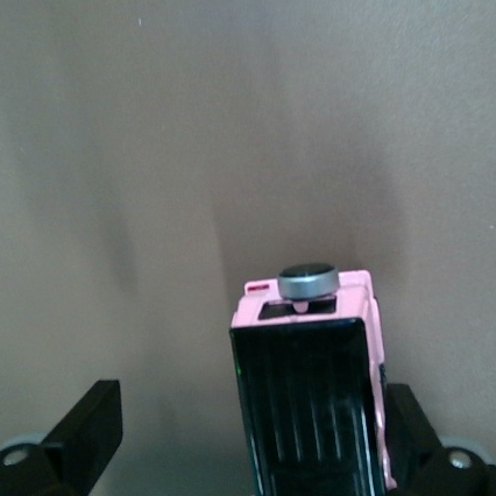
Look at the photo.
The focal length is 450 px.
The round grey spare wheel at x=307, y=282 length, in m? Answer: 0.020
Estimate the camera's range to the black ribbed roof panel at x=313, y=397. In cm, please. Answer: 13.6
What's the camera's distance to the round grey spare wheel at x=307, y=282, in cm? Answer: 14.5
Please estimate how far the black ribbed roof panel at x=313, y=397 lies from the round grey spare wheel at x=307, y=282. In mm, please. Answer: 35
